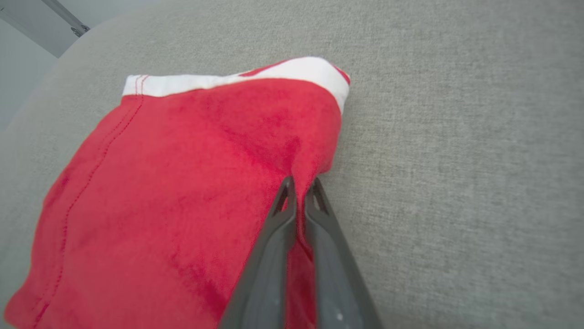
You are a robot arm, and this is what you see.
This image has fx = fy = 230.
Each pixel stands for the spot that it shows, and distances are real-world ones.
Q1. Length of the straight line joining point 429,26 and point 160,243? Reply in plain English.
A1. The distance is about 21.4 cm.

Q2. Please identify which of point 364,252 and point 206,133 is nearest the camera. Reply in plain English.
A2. I'd say point 364,252.

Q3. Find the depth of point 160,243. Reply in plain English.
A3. It's about 12.4 cm away.

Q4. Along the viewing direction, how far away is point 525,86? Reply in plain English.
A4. Approximately 11.0 cm.

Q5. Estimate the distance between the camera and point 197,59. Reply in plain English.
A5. The camera is 20.9 cm from point 197,59.

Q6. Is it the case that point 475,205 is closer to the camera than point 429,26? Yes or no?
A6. yes

